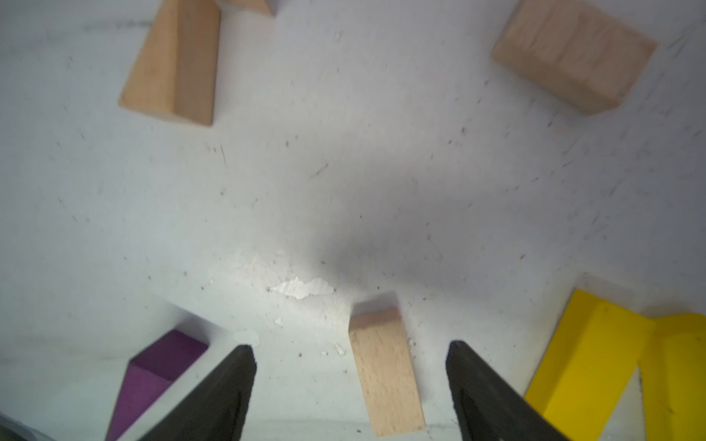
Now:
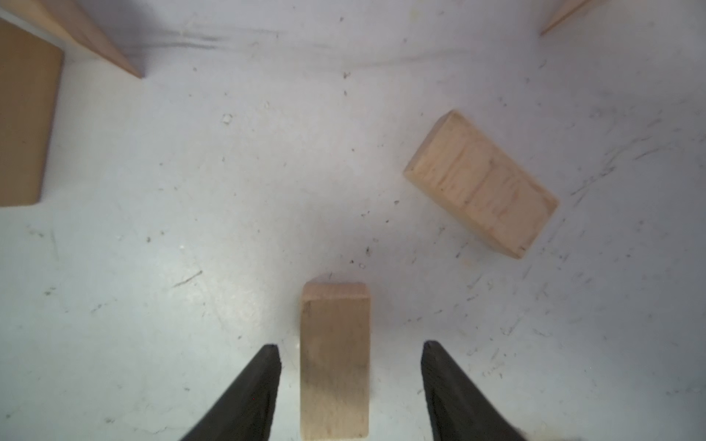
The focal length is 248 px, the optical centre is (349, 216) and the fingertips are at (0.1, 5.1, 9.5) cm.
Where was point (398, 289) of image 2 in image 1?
[494, 162]
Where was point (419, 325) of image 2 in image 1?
[517, 194]
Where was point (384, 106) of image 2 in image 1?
out of view
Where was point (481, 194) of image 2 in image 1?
[573, 49]
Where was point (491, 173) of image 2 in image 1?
[582, 27]
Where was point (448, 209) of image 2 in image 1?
[537, 81]
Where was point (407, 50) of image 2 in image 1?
out of view
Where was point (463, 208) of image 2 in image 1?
[556, 65]
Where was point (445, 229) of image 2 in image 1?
[535, 101]
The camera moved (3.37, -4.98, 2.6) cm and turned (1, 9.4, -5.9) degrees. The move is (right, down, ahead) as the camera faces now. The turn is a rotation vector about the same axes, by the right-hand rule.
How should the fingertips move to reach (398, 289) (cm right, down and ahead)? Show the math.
Same point in image 1: (494, 162)
Lens distortion: small, but non-square pixels can throw off triangulation
Depth: about 11.7 cm
Right of the camera: about 2.3 cm
Down from the camera: about 3.2 cm
Offset = (right, down, depth) - fingertips = (2.3, 3.2, 11.7) - (0.1, 5.1, 9.5) = (2.2, -1.9, 2.2) cm
If I closed now, would that point be between the fingertips? no
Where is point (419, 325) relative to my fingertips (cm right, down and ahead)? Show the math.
Same point in image 1: (517, 194)
Lens distortion: small
With the camera's turn undone = (517, 194) rotated by (-1, -9.4, 5.9) degrees = (464, 214)
Shift in y = 214 - 325 = -111 px
Pixels from centre = 214 - 216 = -2 px
Depth = (focal length * move down - pixels from centre * move ahead) / shift = (248 * (-4.98) - (-2) * 2.6) / (-111) = (-1235.04 - (-5.2)) / (-111) = -1229.84 / (-111) = 11.1 cm
Right of the camera: about 3.2 cm
Down from the camera: about 4.5 cm
Offset = (right, down, depth) - fingertips = (3.2, 4.5, 11.1) - (0.1, 5.1, 9.5) = (3.1, -0.6, 1.6) cm
If I closed now, would that point be between the fingertips? no
